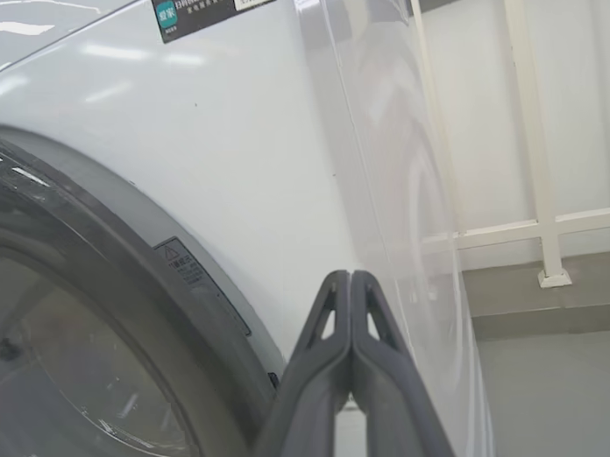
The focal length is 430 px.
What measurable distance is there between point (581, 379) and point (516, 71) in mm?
605

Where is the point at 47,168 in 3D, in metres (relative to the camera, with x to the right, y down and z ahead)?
(-0.135, -0.032, 0.234)

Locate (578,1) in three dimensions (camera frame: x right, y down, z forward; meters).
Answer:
(0.536, -0.446, 0.775)

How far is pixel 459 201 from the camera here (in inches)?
38.18

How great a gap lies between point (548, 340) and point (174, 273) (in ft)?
2.988

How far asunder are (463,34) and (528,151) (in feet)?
0.908

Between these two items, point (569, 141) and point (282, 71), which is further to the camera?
point (569, 141)

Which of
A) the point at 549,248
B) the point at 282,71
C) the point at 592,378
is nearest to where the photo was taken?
the point at 282,71

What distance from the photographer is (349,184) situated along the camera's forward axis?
0.712ft

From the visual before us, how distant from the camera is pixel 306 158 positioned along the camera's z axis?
0.204 meters

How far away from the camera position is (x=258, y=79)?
20.3cm

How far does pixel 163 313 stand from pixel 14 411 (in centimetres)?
35.3

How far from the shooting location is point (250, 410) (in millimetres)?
234

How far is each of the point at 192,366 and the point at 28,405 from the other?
344mm

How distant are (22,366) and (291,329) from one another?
14.65 inches

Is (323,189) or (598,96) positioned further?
(598,96)

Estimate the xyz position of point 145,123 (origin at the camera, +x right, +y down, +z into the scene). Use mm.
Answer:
(-83, -55, 231)

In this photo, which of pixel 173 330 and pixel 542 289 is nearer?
pixel 173 330

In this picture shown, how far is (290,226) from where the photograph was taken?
215 millimetres

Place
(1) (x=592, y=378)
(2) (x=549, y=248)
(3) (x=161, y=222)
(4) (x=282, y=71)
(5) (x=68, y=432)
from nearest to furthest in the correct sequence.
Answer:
(4) (x=282, y=71)
(3) (x=161, y=222)
(5) (x=68, y=432)
(1) (x=592, y=378)
(2) (x=549, y=248)

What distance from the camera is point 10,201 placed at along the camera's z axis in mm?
234

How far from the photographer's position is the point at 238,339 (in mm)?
234

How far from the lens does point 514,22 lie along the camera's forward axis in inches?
30.38
